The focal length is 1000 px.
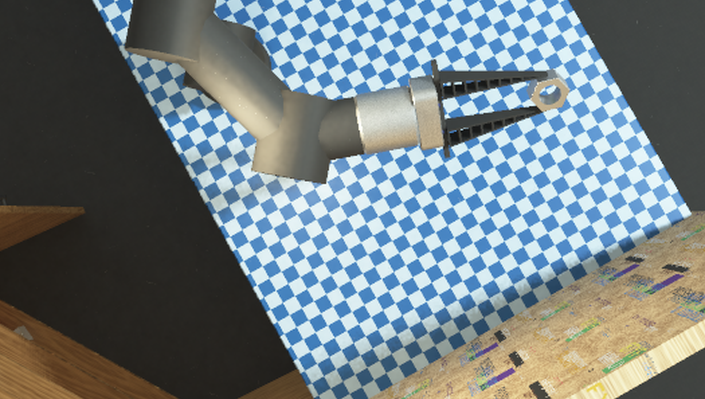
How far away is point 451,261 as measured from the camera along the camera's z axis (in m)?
1.43

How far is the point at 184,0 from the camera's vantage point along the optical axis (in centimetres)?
100.2

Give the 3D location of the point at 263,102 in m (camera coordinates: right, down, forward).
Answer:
(-0.092, -0.101, 1.043)

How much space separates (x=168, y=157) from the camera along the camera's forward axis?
2.17 meters

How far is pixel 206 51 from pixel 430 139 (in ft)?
0.84

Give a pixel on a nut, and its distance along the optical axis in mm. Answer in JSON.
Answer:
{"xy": [552, 98], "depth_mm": 1083}

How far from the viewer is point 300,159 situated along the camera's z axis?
1.05 m

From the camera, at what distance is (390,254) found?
143.3 centimetres

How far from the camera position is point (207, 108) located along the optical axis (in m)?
1.45

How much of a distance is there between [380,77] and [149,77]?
0.34 metres

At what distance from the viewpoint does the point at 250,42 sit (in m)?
1.32

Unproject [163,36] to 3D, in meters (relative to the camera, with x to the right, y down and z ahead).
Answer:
(-0.188, -0.162, 0.998)

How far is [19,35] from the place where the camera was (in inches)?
86.43
